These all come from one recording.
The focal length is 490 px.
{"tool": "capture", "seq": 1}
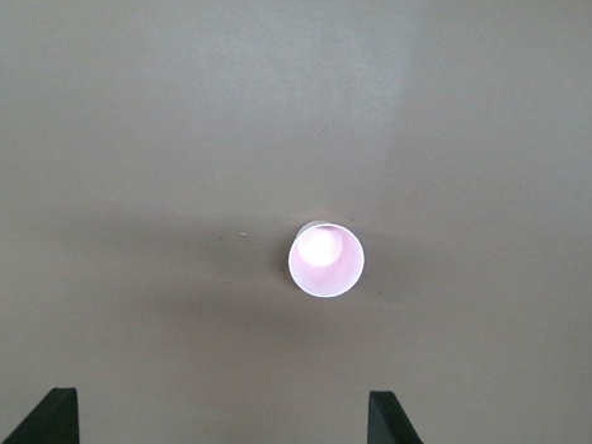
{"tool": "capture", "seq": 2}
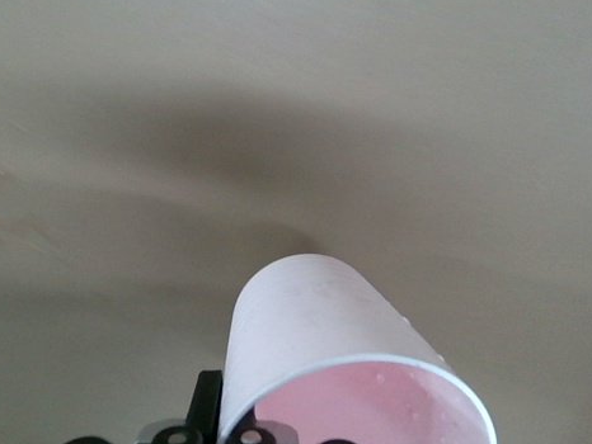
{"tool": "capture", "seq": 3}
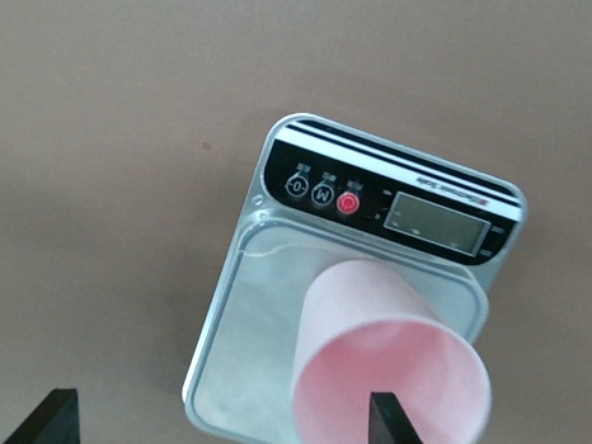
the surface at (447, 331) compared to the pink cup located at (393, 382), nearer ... The surface at (447, 331)
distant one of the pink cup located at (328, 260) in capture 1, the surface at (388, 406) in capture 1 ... The pink cup located at (328, 260) in capture 1
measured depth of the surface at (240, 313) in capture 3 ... 276 mm
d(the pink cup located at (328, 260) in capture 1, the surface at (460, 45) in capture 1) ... 283 mm
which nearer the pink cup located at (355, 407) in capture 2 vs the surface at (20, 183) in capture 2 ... The pink cup located at (355, 407) in capture 2
